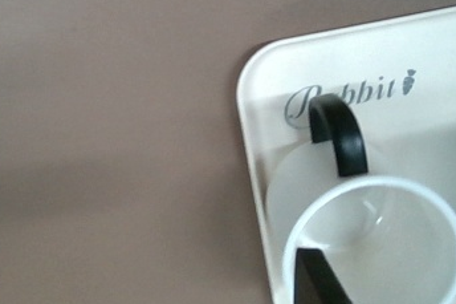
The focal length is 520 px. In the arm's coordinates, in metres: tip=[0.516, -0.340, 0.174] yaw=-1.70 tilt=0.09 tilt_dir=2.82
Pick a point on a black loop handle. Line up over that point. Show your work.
Black loop handle: at (332, 116)
Going straight down, the gripper lands at: (164, 127)
Error right in the picture ≈ 0.092 m
Error up in the picture ≈ 0.022 m
Picture right, in the arm's axes = (cos(yaw), sin(yaw)) = (cos(-1.70), sin(-1.70)) = (-0.129, -0.992)
Picture up, in the arm's axes = (-sin(yaw), cos(yaw)) = (0.992, -0.129)
Move = error right * picture right + error up * picture up = 0.092 * (-0.129, -0.992) + 0.022 * (0.992, -0.129) = (0.010, -0.094) m
New position = tip + move = (0.516, -0.340) + (0.010, -0.094) = (0.526, -0.434) m
Distance to move = sqrt(0.010^2 + (-0.094)^2) = 0.095 m
Lined up already (within 0.02 m)? 0.095 >= 0.02, so no
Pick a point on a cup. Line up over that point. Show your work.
Cup: at (390, 238)
Going straight down, the gripper lands at: (164, 127)
Error right in the picture ≈ 0.150 m
Error up in the picture ≈ -0.075 m
Picture right, in the arm's axes = (cos(yaw), sin(yaw)) = (cos(-1.70), sin(-1.70)) = (-0.129, -0.992)
Picture up, in the arm's axes = (-sin(yaw), cos(yaw)) = (0.992, -0.129)
Move = error right * picture right + error up * picture up = 0.150 * (-0.129, -0.992) + (-0.075) * (0.992, -0.129) = (-0.094, -0.139) m
New position = tip + move = (0.516, -0.340) + (-0.094, -0.139) = (0.422, -0.479) m
Distance to move = sqrt((-0.094)^2 + (-0.139)^2) = 0.168 m
Lined up already (within 0.02 m)? 0.168 >= 0.02, so no
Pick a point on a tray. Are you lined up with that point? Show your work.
Tray: at (440, 85)
Going straight down, the gripper lands at: (164, 127)
Error right in the picture ≈ 0.179 m
Error up in the picture ≈ 0.026 m
Picture right, in the arm's axes = (cos(yaw), sin(yaw)) = (cos(-1.70), sin(-1.70)) = (-0.129, -0.992)
Picture up, in the arm's axes = (-sin(yaw), cos(yaw)) = (0.992, -0.129)
Move = error right * picture right + error up * picture up = 0.179 * (-0.129, -0.992) + 0.026 * (0.992, -0.129) = (0.003, -0.181) m
New position = tip + move = (0.516, -0.340) + (0.003, -0.181) = (0.519, -0.521) m
Distance to move = sqrt(0.003^2 + (-0.181)^2) = 0.181 m
Lined up (within 0.02 m)? 0.181 >= 0.02, so no
